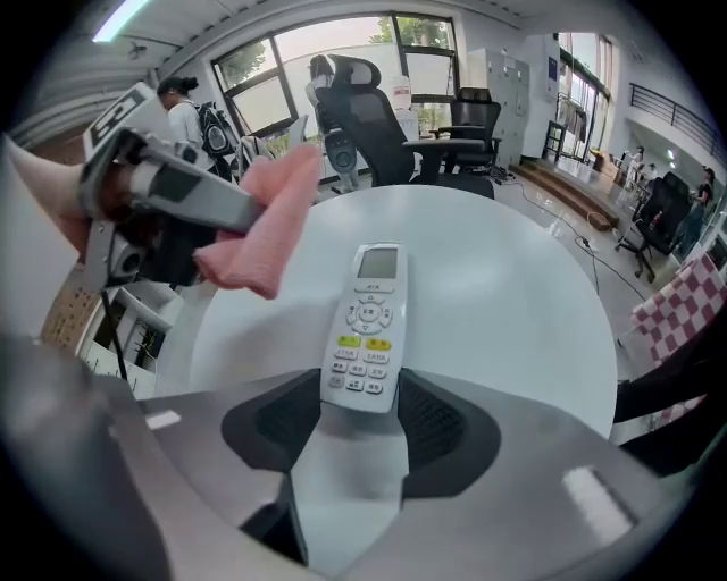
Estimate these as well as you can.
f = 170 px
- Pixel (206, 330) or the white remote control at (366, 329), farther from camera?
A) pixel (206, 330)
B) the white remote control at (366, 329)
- A) pixel (206, 330)
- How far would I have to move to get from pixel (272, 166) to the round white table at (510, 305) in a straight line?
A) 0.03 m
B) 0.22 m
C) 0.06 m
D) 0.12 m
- B) 0.22 m
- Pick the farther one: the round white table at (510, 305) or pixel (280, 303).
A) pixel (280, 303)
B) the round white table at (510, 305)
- A) pixel (280, 303)
